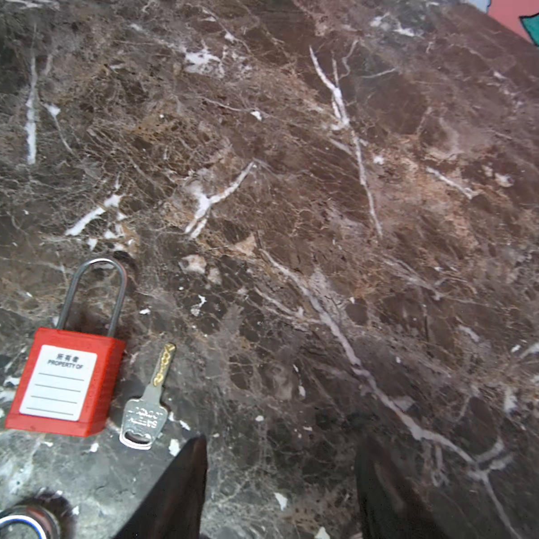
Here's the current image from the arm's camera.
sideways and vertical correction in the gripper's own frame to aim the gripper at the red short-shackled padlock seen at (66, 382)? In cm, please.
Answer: It's 10.4 centimetres to the left and 2.4 centimetres down.
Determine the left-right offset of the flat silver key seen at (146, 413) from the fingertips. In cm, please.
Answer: 7.2 centimetres to the left, approximately.
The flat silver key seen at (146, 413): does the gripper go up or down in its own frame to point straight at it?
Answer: To aim directly at the flat silver key seen at (146, 413), the end effector must shift, in its own frame, down.
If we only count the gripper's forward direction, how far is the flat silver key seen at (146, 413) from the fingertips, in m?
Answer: About 0.059 metres, forward only.
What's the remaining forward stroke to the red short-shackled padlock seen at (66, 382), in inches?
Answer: Still 2.1 inches.
